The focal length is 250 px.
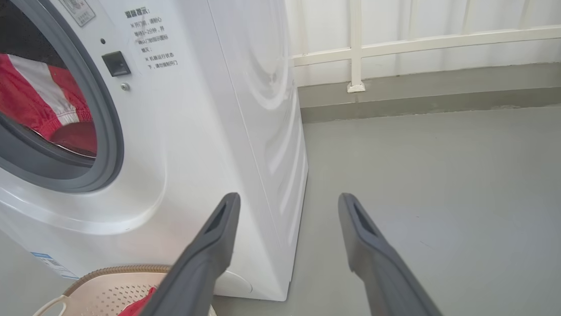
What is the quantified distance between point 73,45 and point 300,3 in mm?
811

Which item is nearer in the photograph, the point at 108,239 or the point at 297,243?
the point at 108,239

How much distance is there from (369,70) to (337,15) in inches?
10.33

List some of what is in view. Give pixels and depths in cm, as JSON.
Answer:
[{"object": "white railing", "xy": [412, 44], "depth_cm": 86.4}]

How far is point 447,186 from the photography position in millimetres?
600

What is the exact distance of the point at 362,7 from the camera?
0.848 meters

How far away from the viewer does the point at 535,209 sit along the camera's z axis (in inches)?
19.61

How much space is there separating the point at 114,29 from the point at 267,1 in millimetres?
240

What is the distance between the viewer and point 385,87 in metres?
0.966

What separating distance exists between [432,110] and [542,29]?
41.8cm

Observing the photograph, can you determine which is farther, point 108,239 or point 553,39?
point 553,39

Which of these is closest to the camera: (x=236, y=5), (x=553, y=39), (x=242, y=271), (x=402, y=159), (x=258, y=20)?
(x=236, y=5)

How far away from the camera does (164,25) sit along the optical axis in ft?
0.613

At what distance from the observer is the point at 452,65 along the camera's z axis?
963mm

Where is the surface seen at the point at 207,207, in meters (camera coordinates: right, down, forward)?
(-0.091, 0.062, 0.306)

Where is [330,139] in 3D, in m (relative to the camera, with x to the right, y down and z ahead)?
(0.173, -0.065, 0.863)

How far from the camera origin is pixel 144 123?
10.50 inches

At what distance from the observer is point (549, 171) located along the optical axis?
1.866 feet
